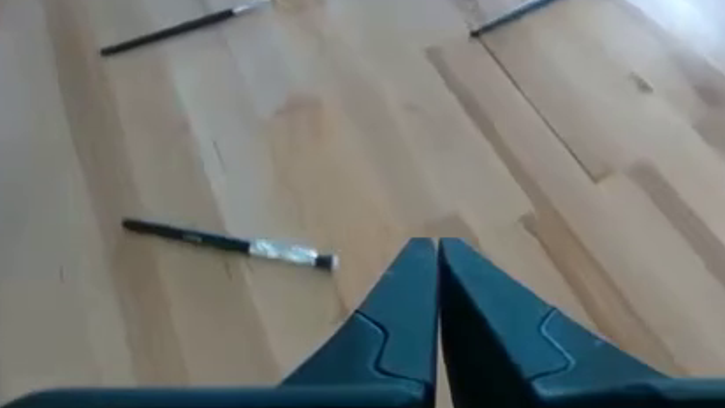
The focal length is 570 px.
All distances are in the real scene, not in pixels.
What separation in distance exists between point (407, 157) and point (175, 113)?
16.7cm

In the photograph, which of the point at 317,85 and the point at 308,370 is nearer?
the point at 308,370

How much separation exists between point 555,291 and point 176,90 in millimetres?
293

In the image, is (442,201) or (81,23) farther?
(81,23)

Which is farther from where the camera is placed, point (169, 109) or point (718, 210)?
point (169, 109)

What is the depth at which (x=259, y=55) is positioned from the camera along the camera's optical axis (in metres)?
0.433

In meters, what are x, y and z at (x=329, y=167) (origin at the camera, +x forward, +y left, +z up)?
(0.378, 0.021, 0.024)

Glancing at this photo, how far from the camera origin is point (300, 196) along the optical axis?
369 mm

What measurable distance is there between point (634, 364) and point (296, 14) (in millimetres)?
433

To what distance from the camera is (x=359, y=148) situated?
1.263 ft

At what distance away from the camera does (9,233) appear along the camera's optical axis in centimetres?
36.6

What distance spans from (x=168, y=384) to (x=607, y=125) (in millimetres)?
318

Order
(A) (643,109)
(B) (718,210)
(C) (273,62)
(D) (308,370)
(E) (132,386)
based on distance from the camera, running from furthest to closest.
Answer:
(C) (273,62) > (A) (643,109) > (B) (718,210) > (E) (132,386) > (D) (308,370)

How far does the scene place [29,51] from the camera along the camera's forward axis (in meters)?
0.446

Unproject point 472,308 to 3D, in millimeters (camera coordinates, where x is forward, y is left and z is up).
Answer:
(79, -15, -14)

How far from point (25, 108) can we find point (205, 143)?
0.457 feet

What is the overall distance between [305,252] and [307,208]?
3.2cm

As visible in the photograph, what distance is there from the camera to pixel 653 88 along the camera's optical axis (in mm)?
398

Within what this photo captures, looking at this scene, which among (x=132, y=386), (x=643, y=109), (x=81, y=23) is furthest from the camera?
(x=81, y=23)

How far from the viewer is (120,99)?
1.366 ft

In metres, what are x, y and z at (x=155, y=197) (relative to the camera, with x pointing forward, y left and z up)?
(0.373, 0.132, 0.005)

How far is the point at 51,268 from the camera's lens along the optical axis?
0.352 m

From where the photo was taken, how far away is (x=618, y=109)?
1.282 ft
